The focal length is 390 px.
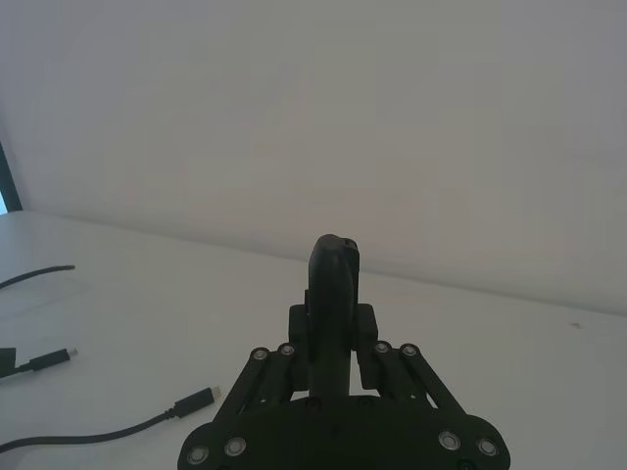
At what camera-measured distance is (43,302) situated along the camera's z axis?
43.9 centimetres

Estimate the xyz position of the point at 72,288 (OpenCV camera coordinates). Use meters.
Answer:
(-0.295, 0.065, 0.465)

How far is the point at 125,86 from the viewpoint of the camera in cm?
54.9

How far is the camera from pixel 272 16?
0.444m

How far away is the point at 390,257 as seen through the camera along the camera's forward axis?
20.50 inches

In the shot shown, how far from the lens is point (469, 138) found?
42.5 centimetres

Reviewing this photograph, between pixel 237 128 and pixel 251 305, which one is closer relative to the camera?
pixel 251 305

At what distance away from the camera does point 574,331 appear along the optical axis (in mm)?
407

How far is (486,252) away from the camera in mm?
473

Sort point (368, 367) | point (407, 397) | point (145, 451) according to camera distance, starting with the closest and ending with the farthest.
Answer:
point (407, 397) < point (368, 367) < point (145, 451)

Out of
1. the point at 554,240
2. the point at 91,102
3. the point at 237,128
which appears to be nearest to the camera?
the point at 554,240

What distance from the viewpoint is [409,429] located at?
10.1 centimetres

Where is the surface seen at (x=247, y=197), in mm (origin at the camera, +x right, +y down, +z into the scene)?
(-98, -55, 558)

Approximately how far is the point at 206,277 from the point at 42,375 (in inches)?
7.79

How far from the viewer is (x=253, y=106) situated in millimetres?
497

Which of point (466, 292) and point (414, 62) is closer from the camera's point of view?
point (414, 62)

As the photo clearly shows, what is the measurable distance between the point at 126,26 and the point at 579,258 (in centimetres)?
64.0

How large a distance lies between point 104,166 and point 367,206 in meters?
0.437

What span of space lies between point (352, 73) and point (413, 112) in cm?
8.3

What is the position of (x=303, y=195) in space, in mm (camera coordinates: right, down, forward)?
(-17, -54, 527)

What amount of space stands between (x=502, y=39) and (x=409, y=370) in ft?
1.225

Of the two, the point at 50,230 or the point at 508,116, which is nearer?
the point at 508,116

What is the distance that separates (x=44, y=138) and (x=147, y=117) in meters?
0.227
